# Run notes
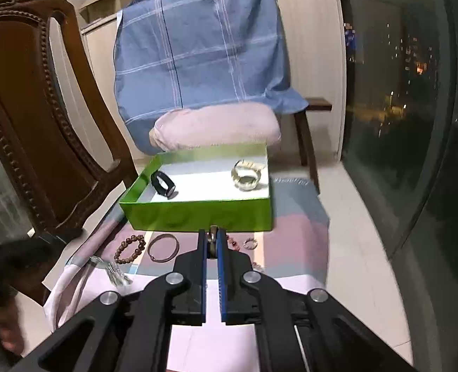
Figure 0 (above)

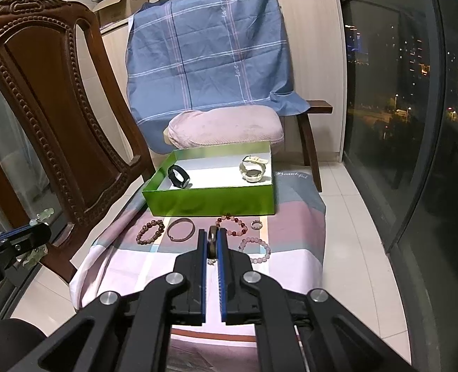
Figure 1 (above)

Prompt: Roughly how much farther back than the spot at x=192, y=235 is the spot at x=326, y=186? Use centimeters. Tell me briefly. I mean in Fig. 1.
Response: Just about 76.0 centimeters.

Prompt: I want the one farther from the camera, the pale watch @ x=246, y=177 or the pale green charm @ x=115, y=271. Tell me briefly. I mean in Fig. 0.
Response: The farther one is the pale watch.

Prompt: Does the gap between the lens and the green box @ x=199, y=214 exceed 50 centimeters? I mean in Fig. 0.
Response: no

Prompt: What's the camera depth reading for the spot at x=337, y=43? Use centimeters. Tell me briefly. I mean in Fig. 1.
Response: 92.1 centimeters, roughly.

